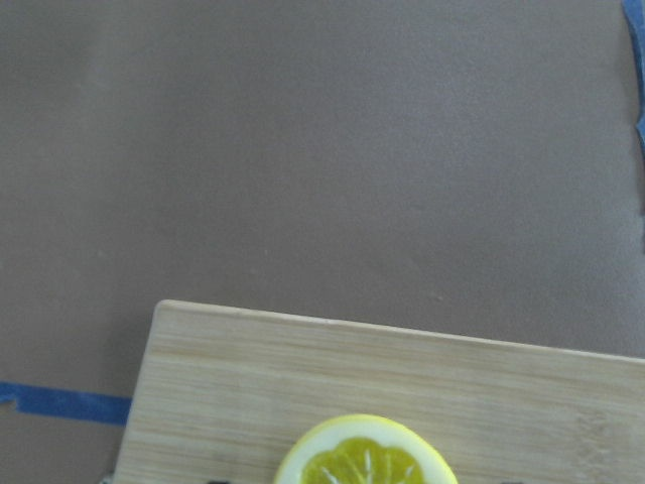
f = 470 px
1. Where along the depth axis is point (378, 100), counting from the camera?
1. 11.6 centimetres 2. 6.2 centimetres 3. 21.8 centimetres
3.
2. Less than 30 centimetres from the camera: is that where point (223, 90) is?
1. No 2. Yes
2.
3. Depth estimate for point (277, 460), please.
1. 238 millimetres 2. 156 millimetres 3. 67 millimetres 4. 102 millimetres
2.
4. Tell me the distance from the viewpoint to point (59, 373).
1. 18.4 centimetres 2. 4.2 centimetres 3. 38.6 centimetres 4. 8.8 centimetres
1.
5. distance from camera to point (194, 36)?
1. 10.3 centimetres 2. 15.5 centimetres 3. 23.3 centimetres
3.
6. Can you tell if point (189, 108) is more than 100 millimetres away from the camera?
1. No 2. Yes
2.
